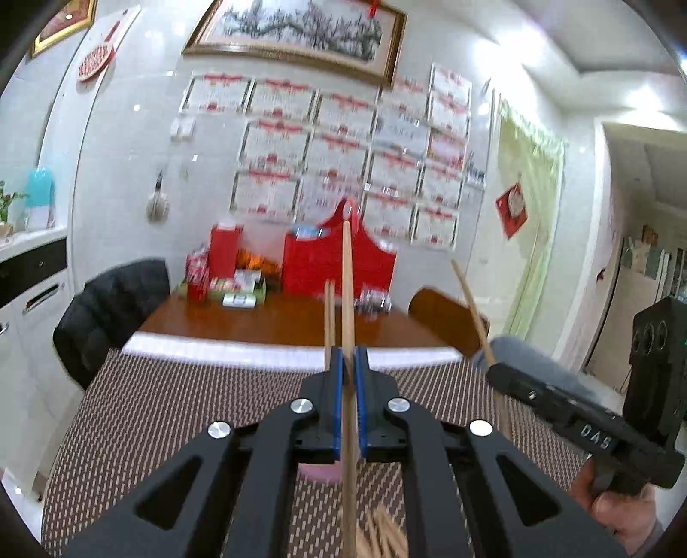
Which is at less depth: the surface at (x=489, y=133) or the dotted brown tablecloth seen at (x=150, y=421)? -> The dotted brown tablecloth seen at (x=150, y=421)
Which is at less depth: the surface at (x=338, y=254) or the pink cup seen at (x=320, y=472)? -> The pink cup seen at (x=320, y=472)
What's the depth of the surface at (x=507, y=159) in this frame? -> 1.350 metres
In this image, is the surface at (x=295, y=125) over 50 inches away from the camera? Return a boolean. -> False
